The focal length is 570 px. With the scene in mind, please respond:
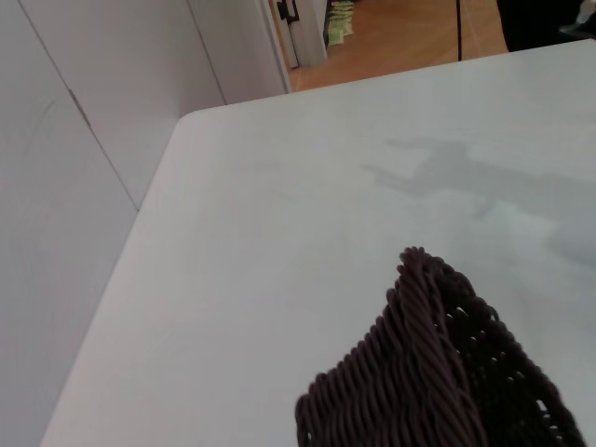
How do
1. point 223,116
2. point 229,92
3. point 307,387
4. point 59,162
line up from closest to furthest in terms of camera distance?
point 307,387 < point 59,162 < point 223,116 < point 229,92

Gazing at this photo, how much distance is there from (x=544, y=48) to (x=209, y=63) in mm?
591

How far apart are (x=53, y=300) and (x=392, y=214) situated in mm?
324

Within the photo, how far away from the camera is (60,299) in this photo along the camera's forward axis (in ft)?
1.704

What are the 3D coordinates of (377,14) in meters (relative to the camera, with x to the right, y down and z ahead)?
(0.506, -1.251, 3.373)

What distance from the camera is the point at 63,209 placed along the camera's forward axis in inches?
21.43

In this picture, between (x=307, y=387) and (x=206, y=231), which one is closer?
(x=307, y=387)

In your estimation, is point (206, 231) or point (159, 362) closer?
point (159, 362)

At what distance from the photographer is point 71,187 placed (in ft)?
1.843

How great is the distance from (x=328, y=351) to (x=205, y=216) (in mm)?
246

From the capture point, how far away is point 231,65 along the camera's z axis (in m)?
1.230

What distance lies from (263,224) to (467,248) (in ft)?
0.690

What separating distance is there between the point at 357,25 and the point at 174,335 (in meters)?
3.131

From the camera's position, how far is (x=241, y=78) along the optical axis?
1316mm

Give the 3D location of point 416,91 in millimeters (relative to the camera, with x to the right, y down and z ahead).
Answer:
(156, -168, 710)

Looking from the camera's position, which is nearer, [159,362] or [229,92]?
[159,362]

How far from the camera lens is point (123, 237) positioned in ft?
2.102

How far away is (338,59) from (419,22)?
0.506 metres

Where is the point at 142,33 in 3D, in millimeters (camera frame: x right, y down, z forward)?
(-203, -263, 782)

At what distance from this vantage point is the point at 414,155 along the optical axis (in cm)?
61.8

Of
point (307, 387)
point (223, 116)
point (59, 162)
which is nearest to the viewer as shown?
point (307, 387)

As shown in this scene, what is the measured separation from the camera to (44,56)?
0.551 metres

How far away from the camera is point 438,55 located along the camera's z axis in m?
2.843
